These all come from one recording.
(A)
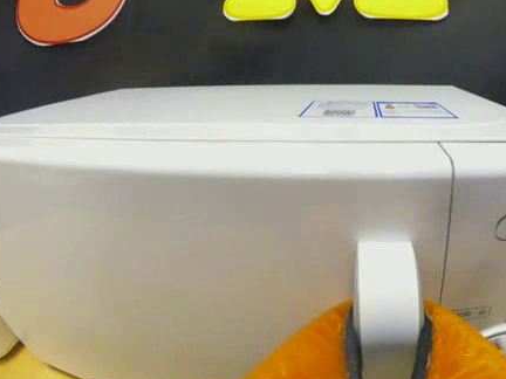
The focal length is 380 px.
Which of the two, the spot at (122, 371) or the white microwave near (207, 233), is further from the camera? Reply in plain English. Probably the spot at (122, 371).
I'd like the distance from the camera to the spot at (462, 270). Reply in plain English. 12.7cm.
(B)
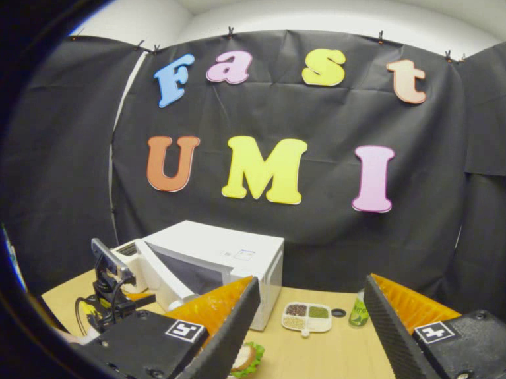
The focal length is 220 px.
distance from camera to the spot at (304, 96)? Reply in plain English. Its depth is about 83.4cm.
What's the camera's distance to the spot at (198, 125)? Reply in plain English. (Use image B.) Its depth is about 98.0cm.
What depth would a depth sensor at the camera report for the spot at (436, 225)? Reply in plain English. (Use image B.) Around 63.7cm.
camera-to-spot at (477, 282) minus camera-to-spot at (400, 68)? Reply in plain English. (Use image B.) I'd say -27.1cm.
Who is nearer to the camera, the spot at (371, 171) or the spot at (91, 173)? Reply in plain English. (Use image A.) The closer one is the spot at (371, 171).
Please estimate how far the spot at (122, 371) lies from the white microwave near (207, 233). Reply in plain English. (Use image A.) 17.5cm
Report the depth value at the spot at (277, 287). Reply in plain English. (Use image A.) The spot at (277, 287) sits about 15.8cm away.
